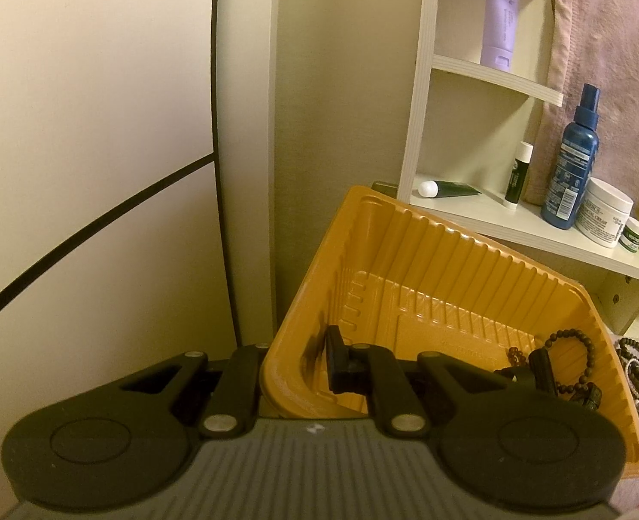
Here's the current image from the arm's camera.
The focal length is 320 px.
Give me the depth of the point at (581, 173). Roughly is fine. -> 22 centimeters.
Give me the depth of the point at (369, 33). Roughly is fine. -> 27 centimeters.
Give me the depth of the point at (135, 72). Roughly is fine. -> 19 centimeters.
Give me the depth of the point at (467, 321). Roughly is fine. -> 26 centimeters.
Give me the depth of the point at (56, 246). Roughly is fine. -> 17 centimeters.
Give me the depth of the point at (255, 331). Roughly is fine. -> 51 centimeters.
